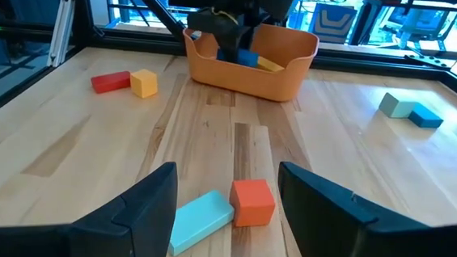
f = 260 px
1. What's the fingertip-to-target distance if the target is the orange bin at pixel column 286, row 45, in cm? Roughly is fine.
42 centimetres
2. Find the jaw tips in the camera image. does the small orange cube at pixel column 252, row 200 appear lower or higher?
lower
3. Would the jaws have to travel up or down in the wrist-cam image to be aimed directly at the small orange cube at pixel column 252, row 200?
down
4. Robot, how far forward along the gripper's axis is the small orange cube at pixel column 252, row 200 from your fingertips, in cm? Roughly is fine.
9 centimetres
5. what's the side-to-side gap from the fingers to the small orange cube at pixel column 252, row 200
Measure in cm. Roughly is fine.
right: 3 centimetres
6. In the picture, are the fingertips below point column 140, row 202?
no
